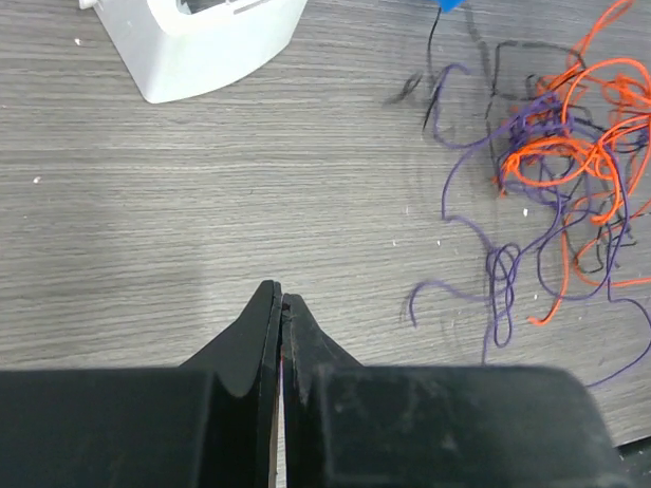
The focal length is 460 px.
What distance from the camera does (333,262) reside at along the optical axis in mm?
277

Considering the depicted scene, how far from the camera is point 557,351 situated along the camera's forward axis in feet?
1.16

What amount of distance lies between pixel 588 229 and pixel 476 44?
0.549 feet

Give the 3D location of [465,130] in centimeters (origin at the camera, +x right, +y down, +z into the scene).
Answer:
(9.5, -7.8, 32.0)

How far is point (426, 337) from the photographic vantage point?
0.999ft

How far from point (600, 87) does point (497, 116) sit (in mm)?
112

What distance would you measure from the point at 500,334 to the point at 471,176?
112 millimetres

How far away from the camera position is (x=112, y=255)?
22.5 centimetres

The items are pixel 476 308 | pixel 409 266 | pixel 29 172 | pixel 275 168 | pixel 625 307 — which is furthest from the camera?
pixel 625 307

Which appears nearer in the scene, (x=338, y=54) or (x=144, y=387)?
(x=144, y=387)

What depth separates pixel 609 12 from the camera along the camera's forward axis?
383 mm

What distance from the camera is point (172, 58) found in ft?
0.64

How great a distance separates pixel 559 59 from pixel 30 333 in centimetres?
39.7

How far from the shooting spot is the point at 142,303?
9.07 inches

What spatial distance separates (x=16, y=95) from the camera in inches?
8.14

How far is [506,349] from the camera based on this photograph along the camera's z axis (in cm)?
33.3

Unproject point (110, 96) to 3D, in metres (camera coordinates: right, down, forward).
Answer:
(-0.110, -0.075, 0.225)

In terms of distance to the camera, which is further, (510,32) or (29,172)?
(510,32)

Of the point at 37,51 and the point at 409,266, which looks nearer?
the point at 37,51

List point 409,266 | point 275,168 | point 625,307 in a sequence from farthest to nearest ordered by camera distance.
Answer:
point 625,307 → point 409,266 → point 275,168

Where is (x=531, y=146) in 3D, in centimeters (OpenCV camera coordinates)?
(13.9, -6.7, 32.2)

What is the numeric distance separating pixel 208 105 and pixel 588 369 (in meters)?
0.34
